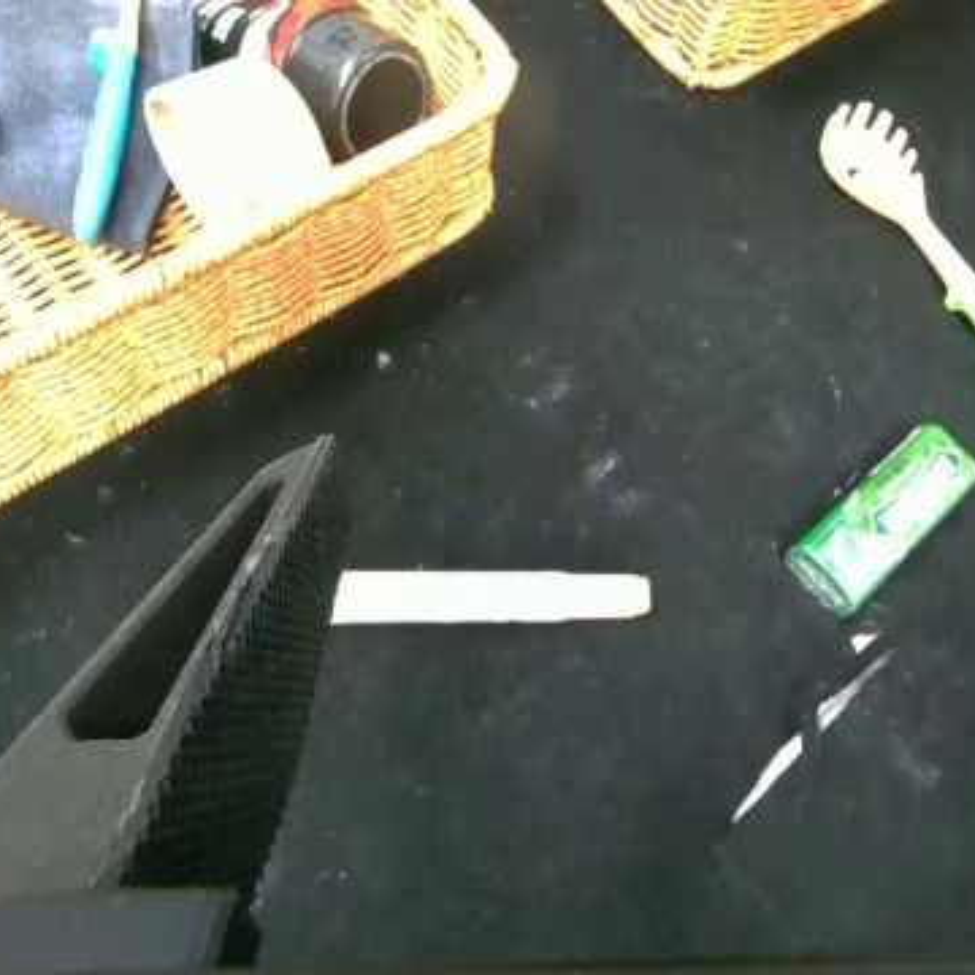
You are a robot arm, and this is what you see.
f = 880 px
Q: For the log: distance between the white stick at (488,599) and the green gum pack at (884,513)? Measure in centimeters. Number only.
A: 14.6
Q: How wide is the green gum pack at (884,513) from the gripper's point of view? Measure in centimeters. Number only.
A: 3.0
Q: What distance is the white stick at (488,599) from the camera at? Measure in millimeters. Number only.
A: 286
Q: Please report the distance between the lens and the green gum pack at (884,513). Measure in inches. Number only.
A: 12.5
